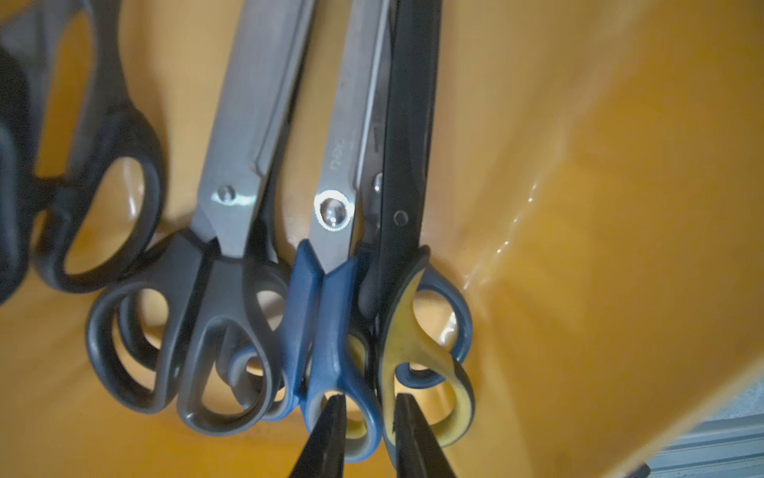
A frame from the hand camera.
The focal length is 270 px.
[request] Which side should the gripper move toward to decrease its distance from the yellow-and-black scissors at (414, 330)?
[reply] right
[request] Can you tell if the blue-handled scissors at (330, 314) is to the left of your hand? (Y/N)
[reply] Y
